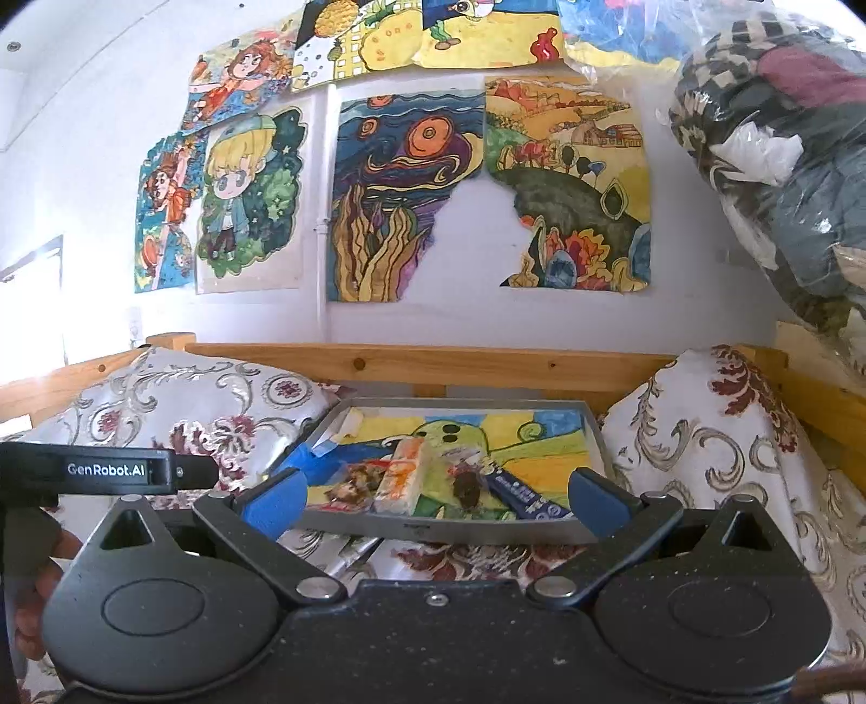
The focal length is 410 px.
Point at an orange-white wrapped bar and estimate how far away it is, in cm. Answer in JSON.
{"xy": [404, 477], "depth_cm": 40.5}
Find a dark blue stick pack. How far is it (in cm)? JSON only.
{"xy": [523, 496], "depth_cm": 38.8}
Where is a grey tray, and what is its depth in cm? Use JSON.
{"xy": [594, 434], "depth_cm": 46.7}
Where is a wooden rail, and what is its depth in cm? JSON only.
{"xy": [433, 363], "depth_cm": 58.3}
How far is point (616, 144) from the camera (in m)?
0.522
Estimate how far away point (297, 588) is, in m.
0.054
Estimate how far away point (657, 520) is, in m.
0.073
